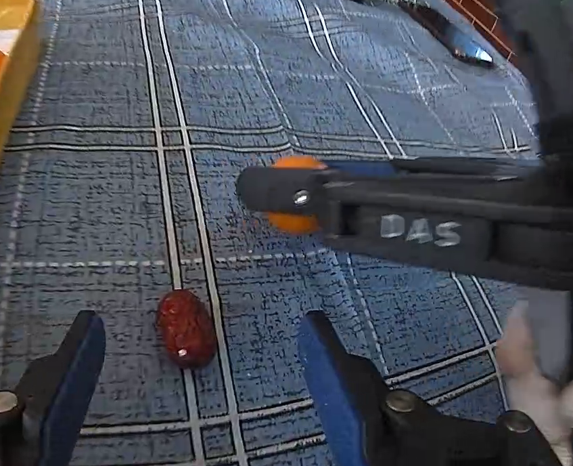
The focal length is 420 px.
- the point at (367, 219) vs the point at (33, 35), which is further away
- the point at (33, 35)
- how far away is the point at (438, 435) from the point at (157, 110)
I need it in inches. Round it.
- 9 inches
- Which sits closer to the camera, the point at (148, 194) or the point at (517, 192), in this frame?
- the point at (517, 192)
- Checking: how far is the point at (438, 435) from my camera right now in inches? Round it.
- 3 inches
